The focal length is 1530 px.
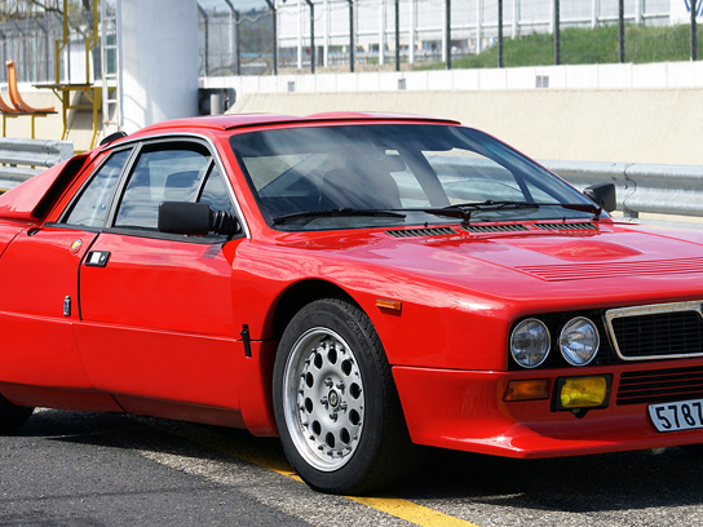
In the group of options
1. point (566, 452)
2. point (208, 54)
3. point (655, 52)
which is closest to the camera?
point (566, 452)

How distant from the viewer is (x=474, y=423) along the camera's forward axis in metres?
4.72

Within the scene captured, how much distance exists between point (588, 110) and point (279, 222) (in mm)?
9883

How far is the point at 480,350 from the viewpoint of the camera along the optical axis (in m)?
4.64

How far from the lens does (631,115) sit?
14518 mm

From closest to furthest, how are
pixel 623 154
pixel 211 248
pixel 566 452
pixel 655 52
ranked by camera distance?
pixel 566 452
pixel 211 248
pixel 623 154
pixel 655 52

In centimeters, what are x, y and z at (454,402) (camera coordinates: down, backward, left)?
(43, -473, -32)

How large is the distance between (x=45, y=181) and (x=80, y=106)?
19.9m

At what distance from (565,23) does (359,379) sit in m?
18.6

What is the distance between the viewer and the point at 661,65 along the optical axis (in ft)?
72.6

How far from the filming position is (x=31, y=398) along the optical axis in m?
6.42

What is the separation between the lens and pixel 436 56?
85.7 feet

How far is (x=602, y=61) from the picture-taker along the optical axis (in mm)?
24140

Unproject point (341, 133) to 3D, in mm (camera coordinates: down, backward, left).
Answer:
(-516, -6060, 38)

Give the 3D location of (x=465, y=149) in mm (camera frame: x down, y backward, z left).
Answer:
(-470, -6269, -470)

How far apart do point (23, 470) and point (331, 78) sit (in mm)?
24844

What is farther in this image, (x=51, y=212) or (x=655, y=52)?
(x=655, y=52)

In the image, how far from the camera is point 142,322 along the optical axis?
5.79 meters

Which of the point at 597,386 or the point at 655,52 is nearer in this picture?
the point at 597,386

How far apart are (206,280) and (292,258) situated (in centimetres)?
46

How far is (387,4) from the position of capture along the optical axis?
34.0 metres

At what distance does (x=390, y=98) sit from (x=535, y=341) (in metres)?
13.8

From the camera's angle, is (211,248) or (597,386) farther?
(211,248)
